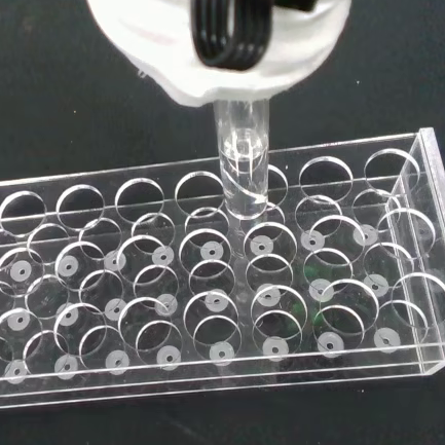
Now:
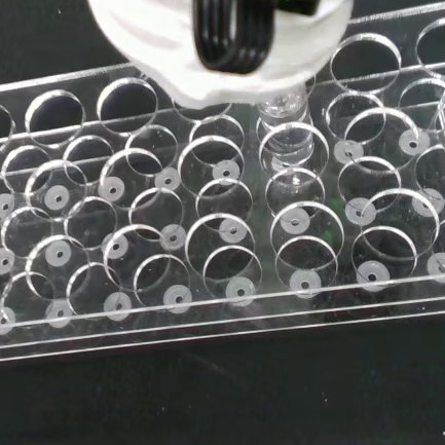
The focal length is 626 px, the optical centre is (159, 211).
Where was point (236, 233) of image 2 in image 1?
[219, 304]
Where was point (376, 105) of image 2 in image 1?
[334, 207]
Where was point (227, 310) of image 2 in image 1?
[210, 370]
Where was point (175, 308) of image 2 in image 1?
[166, 366]
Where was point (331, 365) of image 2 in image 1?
[295, 419]
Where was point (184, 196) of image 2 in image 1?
[179, 273]
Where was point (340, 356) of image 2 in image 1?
[303, 411]
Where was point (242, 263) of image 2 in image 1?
[223, 330]
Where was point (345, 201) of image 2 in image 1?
[309, 283]
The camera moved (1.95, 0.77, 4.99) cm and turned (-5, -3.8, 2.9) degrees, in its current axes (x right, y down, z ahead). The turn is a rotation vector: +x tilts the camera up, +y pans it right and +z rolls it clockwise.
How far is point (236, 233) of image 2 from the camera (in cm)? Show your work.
Match in image 1: (219, 304)
Lens distortion: small
With the camera's turn undone = (219, 304) rotated by (5, 3.8, -2.9) degrees = (264, 245)
Shift in x = 264 − 236 = 28 px
Pixels from centre = 264 − 159 = 105 px
Depth = (focal length × move right − pixels from centre × move ahead) / shift = (626 × 1.95 − 105 × 4.99) / 28 = (1220.7 − 523.95) / 28 = 696.75 / 28 = 24.9 cm
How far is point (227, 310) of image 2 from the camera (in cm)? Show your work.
Match in image 1: (210, 370)
Lens distortion: small
With the camera's turn undone = (210, 370) rotated by (5, 3.8, -2.9) degrees = (257, 310)
Shift in x = 257 − 227 = 30 px
Pixels from centre = 257 − 159 = 98 px
Depth = (focal length × move right − pixels from centre × move ahead) / shift = (626 × 1.95 − 98 × 4.99) / 30 = (1220.7 − 489.02) / 30 = 731.68 / 30 = 24.4 cm
